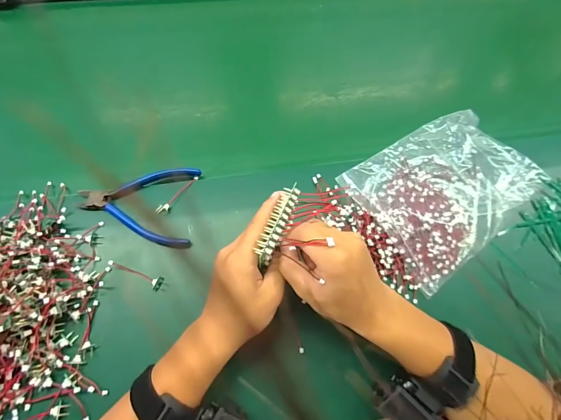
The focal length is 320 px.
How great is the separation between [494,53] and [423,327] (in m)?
1.11

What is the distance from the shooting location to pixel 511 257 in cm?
38.7

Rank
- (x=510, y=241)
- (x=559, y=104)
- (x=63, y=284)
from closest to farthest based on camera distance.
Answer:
1. (x=63, y=284)
2. (x=510, y=241)
3. (x=559, y=104)

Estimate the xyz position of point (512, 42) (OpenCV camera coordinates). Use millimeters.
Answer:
(717, -518, 979)

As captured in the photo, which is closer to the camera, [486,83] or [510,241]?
[510,241]

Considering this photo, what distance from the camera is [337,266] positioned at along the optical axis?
0.856 feet

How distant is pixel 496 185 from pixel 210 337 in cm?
40.6

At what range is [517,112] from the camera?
3.642ft

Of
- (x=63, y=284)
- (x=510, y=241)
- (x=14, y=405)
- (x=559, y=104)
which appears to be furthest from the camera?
(x=559, y=104)

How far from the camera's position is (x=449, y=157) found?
1.416 ft

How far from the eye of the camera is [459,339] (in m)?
0.30

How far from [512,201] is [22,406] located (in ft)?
1.95

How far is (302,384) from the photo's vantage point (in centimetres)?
32.3

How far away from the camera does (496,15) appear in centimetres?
94.5

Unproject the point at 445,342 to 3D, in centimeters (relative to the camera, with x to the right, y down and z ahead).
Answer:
(14.8, 12.0, 28.5)

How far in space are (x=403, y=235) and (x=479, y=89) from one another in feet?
3.38

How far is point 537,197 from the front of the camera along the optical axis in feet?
1.38

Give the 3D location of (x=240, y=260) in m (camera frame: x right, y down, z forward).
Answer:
(-0.035, 0.044, 0.276)

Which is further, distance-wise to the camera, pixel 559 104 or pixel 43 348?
pixel 559 104

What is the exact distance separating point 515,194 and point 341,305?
31.4cm

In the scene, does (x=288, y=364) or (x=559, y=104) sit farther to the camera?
(x=559, y=104)

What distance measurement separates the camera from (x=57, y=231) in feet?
1.20
